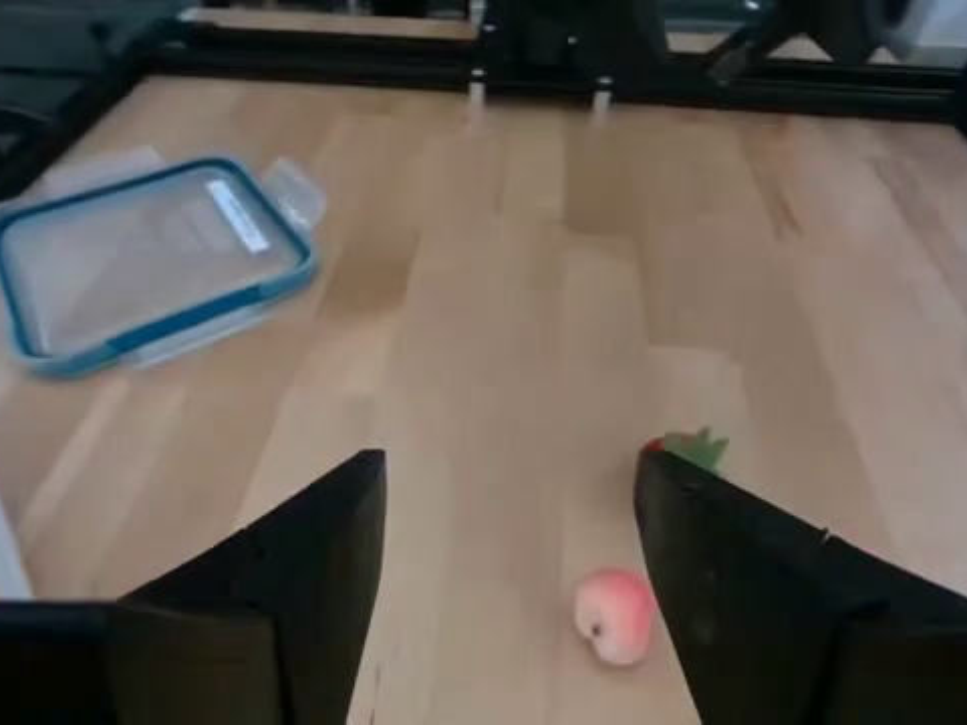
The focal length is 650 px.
(1) Suppose the robot spins its wrist half a turn around the camera's viewing axis. Would the small pink fruit at (615, 605) then appear right or left of the blue-rimmed lid?
Solution: left
(2) If you extend the line from the blue-rimmed lid through the small pink fruit at (615, 605) beyond the small pink fruit at (615, 605), does it keep heading right or left horizontally?
Solution: right
(3) Making a collage where they overlap and the real depth order is kept, which of the blue-rimmed lid or the small pink fruit at (615, 605) goes behind?
Solution: the blue-rimmed lid
(4) Viewed upside down, would the blue-rimmed lid look lower in the photo than the small pink fruit at (615, 605)?
Solution: yes
